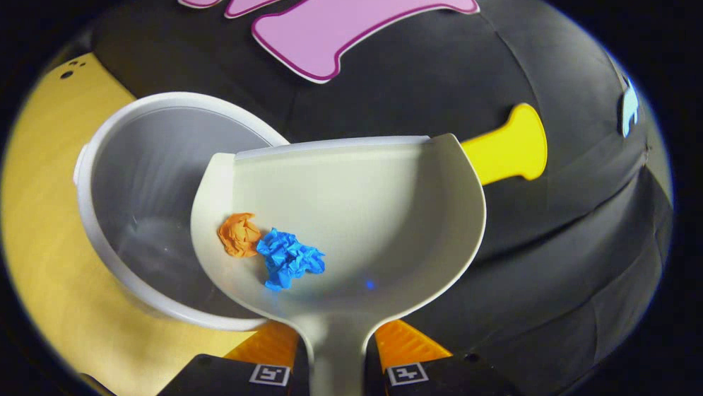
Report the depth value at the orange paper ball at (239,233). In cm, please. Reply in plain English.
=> It's roughly 14.1 centimetres from the lens.
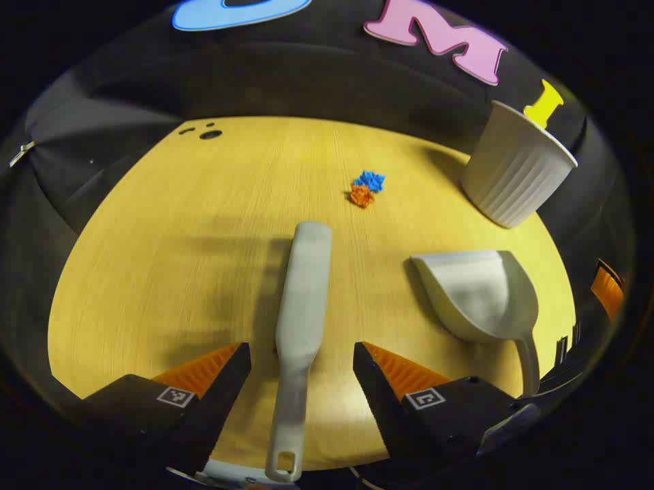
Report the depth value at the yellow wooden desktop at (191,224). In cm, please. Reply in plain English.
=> It's roughly 24.0 centimetres from the lens.
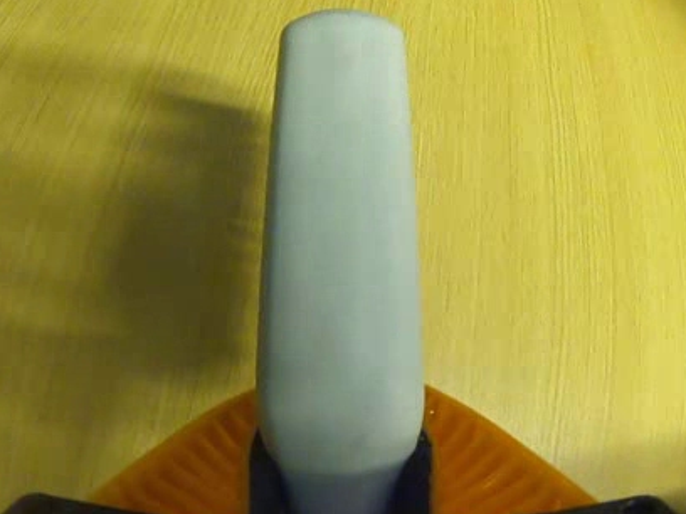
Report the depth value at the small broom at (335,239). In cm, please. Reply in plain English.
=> It's roughly 11.9 centimetres from the lens.
